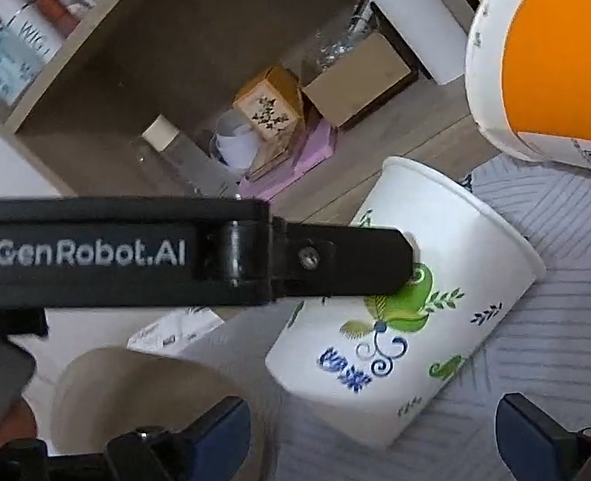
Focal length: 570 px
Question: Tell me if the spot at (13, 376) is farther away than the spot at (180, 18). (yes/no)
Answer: No.

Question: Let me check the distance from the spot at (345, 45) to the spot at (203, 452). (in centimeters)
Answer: The estimated distance from the spot at (203, 452) to the spot at (345, 45) is 64.1 centimeters.

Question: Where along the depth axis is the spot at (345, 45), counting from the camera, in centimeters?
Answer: The depth of the spot at (345, 45) is 67.8 centimeters.

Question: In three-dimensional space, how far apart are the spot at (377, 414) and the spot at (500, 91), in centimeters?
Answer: The vector from the spot at (377, 414) to the spot at (500, 91) has a length of 11.9 centimeters.

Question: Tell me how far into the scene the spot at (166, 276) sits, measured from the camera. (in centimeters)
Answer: The z-distance from the camera to the spot at (166, 276) is 10.1 centimeters.

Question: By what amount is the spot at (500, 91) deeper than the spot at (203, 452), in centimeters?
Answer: From the viewpoint, the spot at (500, 91) is farther than the spot at (203, 452) by approximately 8.2 centimeters.

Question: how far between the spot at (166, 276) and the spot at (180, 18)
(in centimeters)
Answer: Measured point to point, the spot at (166, 276) and the spot at (180, 18) are 77.4 centimeters apart.

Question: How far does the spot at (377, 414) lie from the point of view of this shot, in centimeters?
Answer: The scene depth at the spot at (377, 414) is 16.7 centimeters.

